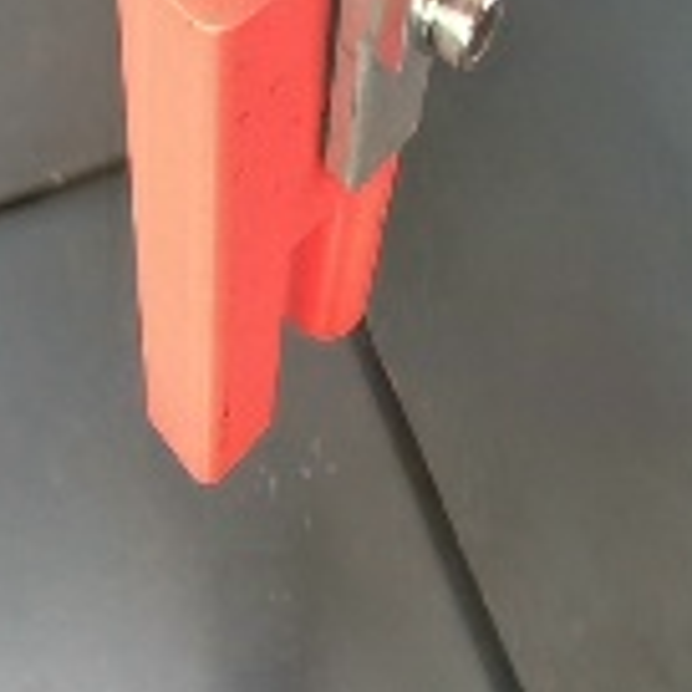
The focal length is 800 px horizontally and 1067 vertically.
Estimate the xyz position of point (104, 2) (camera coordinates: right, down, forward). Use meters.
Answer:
(-0.105, -0.113, 0.331)

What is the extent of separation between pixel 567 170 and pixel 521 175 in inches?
0.66

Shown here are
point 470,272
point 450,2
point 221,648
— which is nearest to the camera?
point 450,2

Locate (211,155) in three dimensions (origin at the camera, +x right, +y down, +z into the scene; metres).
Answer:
(-0.021, -0.022, 0.119)

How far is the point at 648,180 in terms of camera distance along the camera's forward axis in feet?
0.892

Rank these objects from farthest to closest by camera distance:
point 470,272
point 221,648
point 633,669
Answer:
point 470,272 > point 221,648 > point 633,669

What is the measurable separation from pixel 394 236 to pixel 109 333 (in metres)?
0.120

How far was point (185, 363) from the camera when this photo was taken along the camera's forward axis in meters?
0.161

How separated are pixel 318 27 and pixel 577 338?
7.14 inches

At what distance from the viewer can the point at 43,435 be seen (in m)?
0.300

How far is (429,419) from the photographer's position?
30.5cm

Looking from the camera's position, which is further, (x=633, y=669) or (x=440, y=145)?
(x=440, y=145)

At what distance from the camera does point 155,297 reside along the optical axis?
15.7 cm

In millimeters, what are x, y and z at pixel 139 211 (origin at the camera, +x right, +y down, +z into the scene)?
(-38, -19, 144)

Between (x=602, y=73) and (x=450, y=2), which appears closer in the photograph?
(x=450, y=2)

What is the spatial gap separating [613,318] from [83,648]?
196 mm

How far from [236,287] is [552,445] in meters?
0.165

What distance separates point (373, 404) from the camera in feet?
1.065

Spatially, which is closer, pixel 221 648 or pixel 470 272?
pixel 221 648

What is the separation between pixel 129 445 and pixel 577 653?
0.165m

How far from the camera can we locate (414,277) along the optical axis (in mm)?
317

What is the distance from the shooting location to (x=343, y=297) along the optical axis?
0.197 m

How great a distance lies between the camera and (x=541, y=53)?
29.7cm
